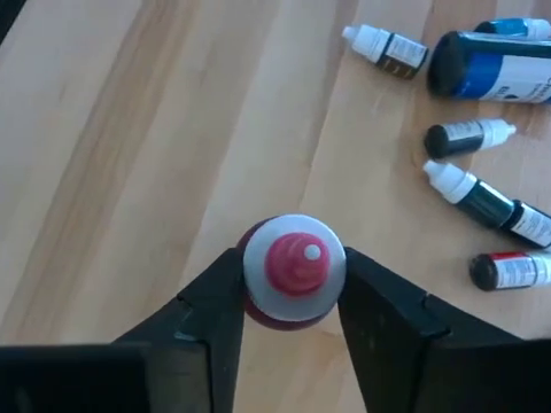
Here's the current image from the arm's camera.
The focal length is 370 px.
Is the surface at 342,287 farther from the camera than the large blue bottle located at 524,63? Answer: nope
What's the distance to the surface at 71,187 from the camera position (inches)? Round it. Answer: Depth: 7in.
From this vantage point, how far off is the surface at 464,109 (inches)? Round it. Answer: Maybe 9in.
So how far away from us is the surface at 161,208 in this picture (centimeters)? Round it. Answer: Roughly 19cm.
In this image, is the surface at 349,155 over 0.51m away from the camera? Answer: nope
